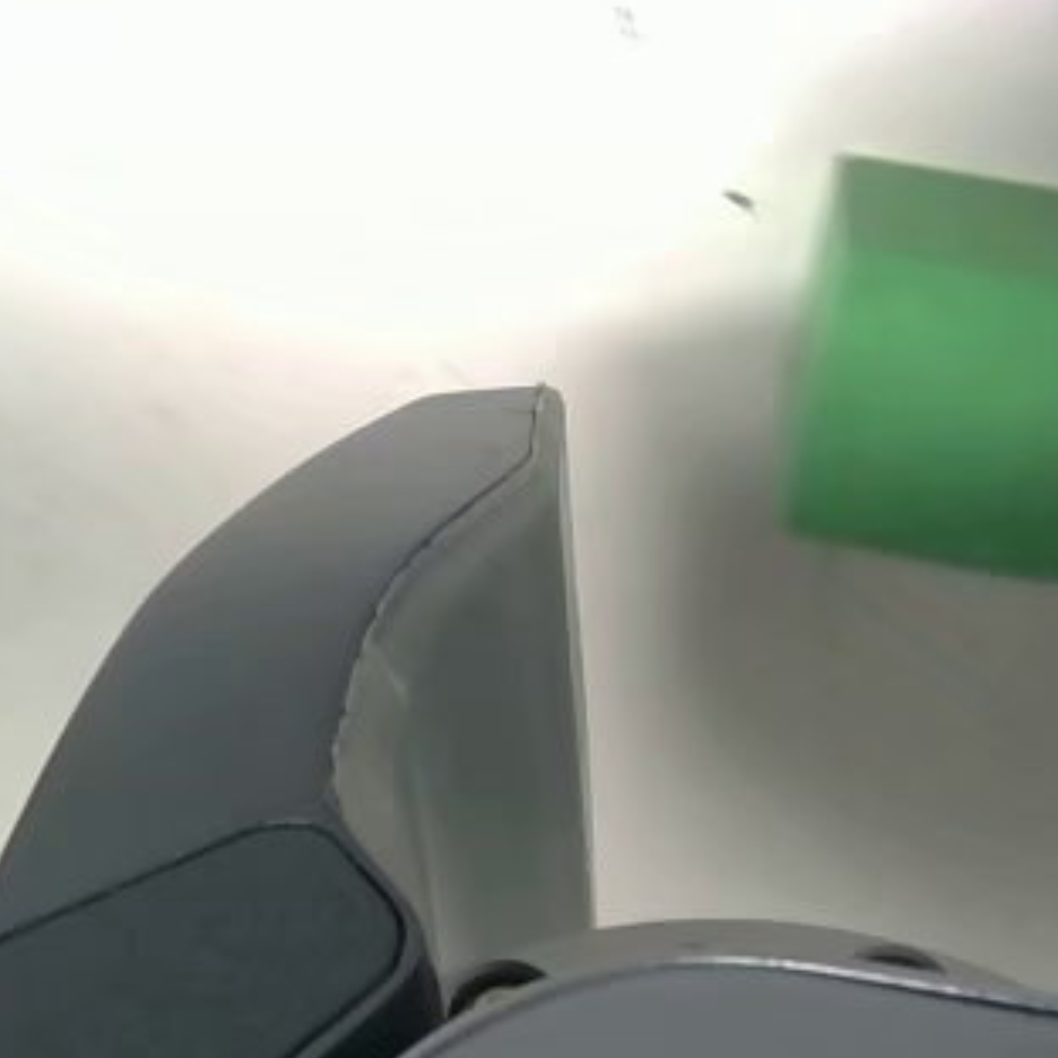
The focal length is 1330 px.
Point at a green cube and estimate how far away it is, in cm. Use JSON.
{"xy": [998, 327], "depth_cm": 15.5}
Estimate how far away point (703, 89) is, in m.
0.184
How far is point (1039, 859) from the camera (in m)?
0.243
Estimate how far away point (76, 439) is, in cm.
23.2
